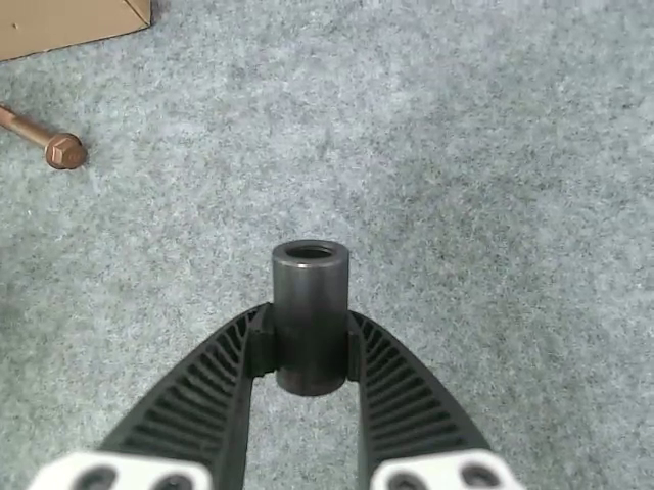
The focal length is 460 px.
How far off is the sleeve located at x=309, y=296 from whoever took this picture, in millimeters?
116 mm
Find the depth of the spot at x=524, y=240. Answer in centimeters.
21.4 cm
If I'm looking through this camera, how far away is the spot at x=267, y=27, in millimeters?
257 mm
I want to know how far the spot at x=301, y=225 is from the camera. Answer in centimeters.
23.1 cm
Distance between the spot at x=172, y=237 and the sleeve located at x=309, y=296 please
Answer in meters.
0.147 m
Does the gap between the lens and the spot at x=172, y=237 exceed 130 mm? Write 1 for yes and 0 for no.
1
